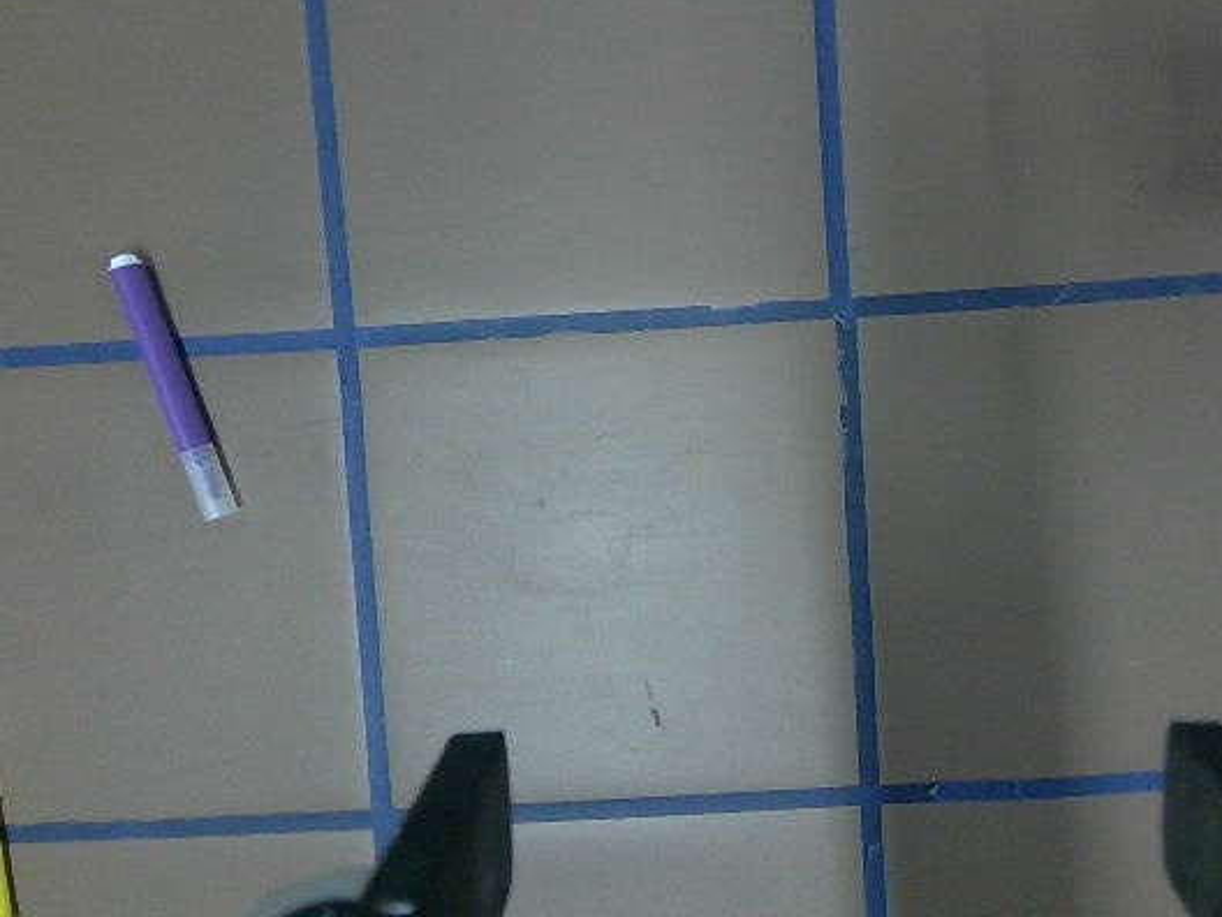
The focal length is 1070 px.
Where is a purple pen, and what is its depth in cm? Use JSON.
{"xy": [174, 387], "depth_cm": 51.6}
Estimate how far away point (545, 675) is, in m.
0.528
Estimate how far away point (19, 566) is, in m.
0.530
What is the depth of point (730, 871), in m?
0.532
